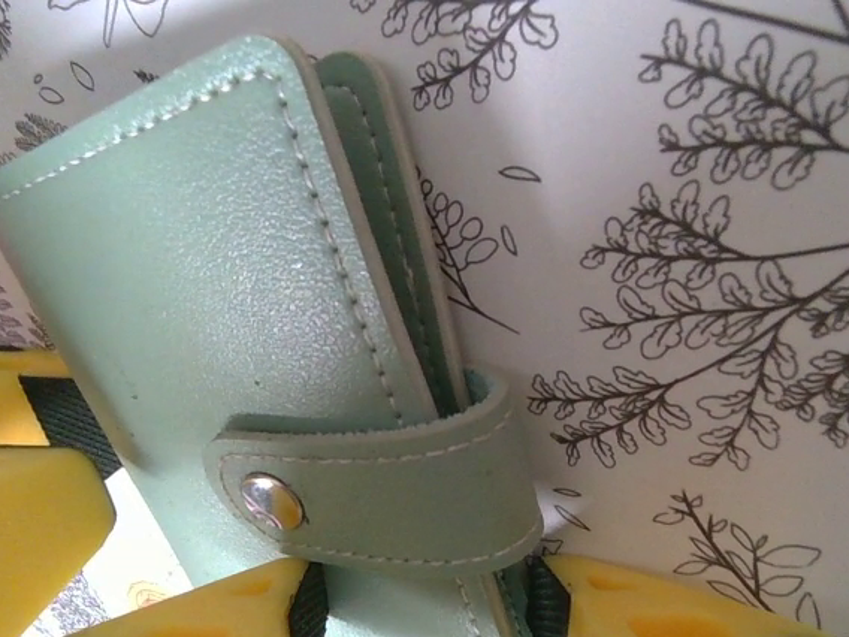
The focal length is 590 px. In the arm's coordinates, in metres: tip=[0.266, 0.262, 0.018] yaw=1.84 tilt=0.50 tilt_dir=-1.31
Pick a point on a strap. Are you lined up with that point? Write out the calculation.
Strap: at (389, 494)
Going straight down, the gripper lands at: (430, 580)
Offset right in the picture: about 0.001 m
Offset up in the picture: about 0.028 m
Picture right, in the arm's axes = (cos(yaw), sin(yaw)) = (cos(1.84), sin(1.84)) = (-0.266, 0.964)
Picture up, in the arm's axes = (-sin(yaw), cos(yaw)) = (-0.964, -0.266)
Move = offset right * picture right + offset up * picture up = 0.001 * (-0.266, 0.964) + 0.028 * (-0.964, -0.266) = (-0.027, -0.006) m
New position = tip + move = (0.266, 0.262) + (-0.027, -0.006) = (0.239, 0.256) m
Distance to move = sqrt((-0.027)^2 + (-0.006)^2) = 0.028 m
Lined up (within 0.02 m)? 0.028 >= 0.02, so no
